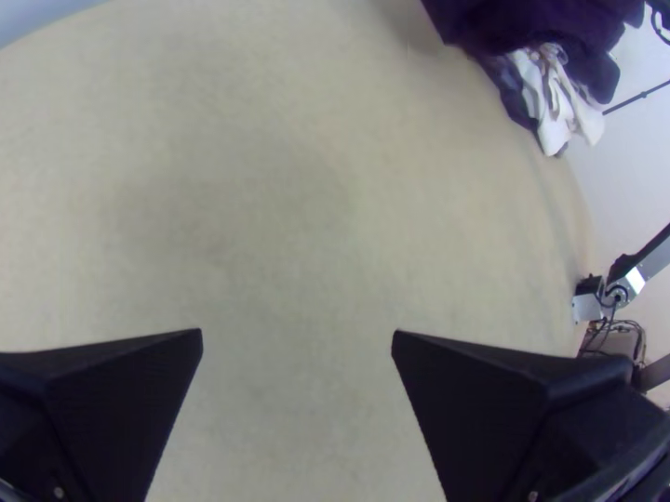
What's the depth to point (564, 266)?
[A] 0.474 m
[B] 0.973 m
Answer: [A] 0.474 m
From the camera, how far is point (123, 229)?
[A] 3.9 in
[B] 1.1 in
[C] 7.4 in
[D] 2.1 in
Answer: [C] 7.4 in
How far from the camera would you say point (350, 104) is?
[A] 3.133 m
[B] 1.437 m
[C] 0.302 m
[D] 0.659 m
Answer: [C] 0.302 m
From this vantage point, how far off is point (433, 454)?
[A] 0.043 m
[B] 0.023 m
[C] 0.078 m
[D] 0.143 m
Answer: [C] 0.078 m
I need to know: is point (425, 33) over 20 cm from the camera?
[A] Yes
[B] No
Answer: [A] Yes
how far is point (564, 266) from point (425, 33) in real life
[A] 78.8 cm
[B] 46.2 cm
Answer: [B] 46.2 cm
